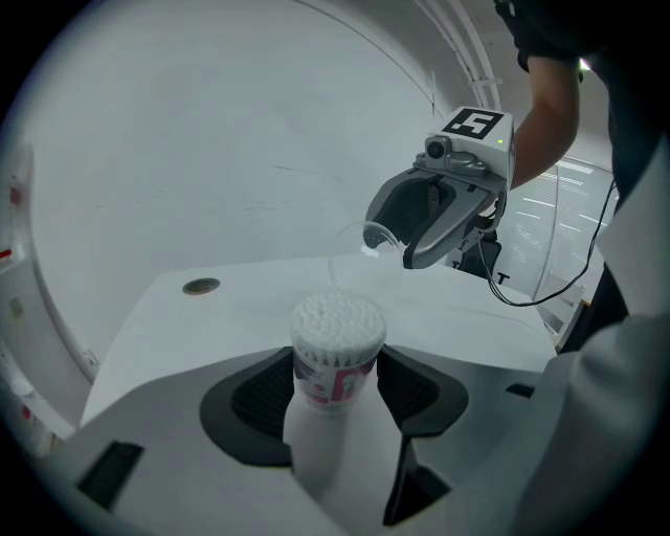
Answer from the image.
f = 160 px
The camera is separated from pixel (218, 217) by 18 in.
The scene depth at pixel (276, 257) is 24 in.
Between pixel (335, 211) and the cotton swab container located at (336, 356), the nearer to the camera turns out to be the cotton swab container located at (336, 356).
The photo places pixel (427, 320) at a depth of 9 in.
